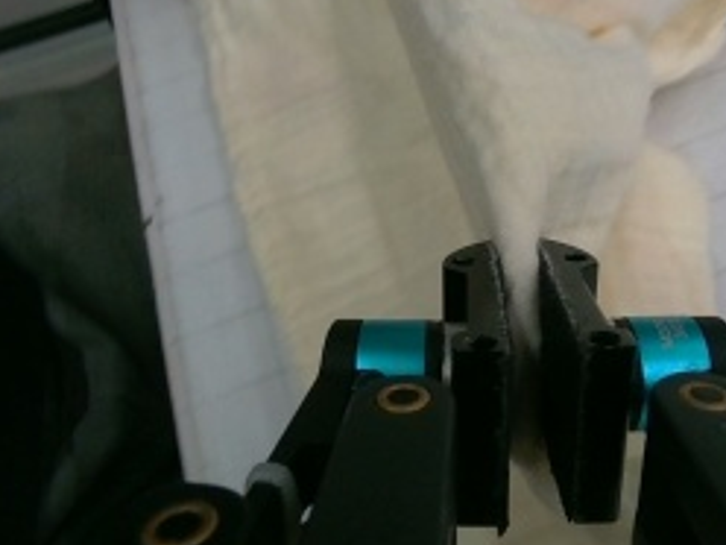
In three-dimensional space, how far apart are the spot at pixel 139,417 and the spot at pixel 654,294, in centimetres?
It's about 22.3 cm.
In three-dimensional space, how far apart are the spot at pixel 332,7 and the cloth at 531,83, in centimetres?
It's about 12.3 cm.
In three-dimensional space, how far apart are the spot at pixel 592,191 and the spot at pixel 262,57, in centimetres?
It's about 13.5 cm.
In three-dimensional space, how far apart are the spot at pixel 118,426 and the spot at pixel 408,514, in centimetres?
It's about 25.2 cm.
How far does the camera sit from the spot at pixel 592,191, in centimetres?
Its depth is about 12.8 cm.
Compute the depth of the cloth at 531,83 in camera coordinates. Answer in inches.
Roughly 4.9 in from the viewpoint.
